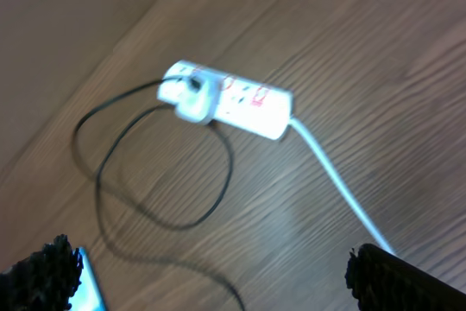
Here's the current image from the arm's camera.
> Please estimate the fingertips' distance from the white plug at pixel (195, 108). Answer in inches. Answer in JSON.
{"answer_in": 12.1}
